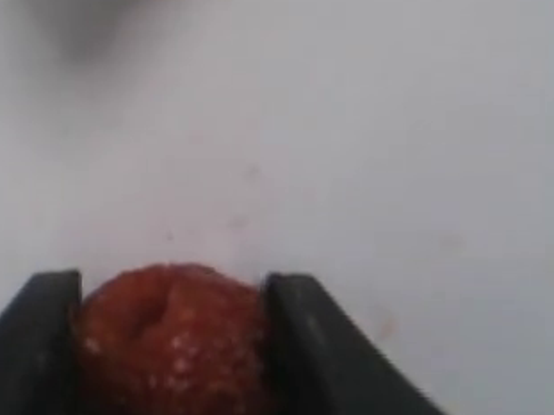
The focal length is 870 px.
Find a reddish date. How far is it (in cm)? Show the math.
Location: (179, 371)
Edge pixels: (78, 385), (264, 366)
Size in the image = √((264 - 78)² + (385 - 366)²) = 187 px
Physical size ≈ 2.2 cm
Depth = focal length · physical size / size in the image = 870 · 2.2 / 187 = 10.2 cm
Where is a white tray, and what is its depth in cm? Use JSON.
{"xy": [460, 127], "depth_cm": 11.0}
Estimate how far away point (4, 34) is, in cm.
11.2
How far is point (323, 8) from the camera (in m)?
0.11
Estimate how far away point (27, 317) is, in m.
0.10
